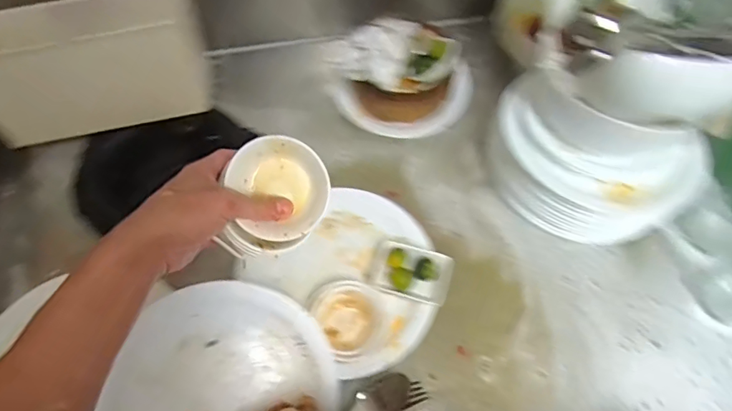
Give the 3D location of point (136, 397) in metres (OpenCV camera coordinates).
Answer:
(-0.224, 0.188, 0.472)

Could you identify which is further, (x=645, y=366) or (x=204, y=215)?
(x=645, y=366)

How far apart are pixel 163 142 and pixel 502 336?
487mm

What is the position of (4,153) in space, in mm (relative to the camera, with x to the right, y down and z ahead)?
(-453, -65, 606)

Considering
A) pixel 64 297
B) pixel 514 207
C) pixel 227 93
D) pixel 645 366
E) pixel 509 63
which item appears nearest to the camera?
pixel 64 297

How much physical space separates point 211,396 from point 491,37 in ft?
2.043

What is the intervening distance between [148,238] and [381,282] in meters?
0.279

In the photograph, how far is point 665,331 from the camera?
1.841ft

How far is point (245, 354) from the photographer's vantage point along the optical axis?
494mm

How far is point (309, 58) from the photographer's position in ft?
2.791

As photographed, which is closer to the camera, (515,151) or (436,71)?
(515,151)

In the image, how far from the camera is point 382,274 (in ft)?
1.829

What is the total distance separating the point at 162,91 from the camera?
25.39 inches

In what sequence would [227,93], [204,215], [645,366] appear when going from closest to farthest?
[204,215] < [645,366] < [227,93]

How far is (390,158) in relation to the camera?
0.661 m

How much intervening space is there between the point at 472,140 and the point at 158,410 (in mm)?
496

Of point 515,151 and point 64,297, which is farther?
point 515,151

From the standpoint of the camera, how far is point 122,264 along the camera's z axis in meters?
0.337

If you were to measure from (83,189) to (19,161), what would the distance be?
10.1cm

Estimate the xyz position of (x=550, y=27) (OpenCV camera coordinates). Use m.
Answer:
(0.201, -0.193, 0.525)

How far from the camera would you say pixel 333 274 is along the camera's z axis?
1.874 ft

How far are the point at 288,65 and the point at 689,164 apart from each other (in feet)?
2.010

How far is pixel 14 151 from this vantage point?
2.020 feet
